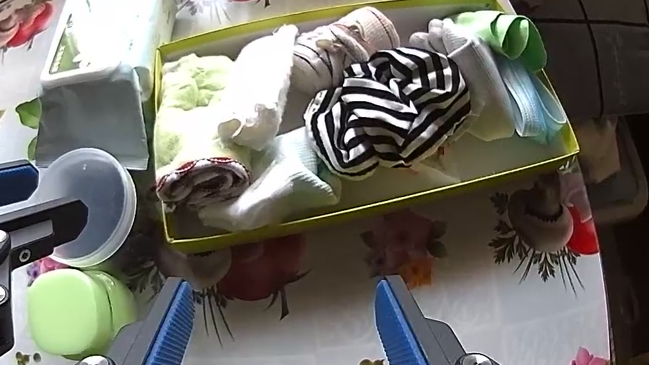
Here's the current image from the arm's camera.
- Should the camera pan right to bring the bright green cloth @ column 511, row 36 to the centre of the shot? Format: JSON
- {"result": "yes"}
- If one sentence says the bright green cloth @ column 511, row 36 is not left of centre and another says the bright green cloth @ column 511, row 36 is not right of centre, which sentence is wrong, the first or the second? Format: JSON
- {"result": "the second"}
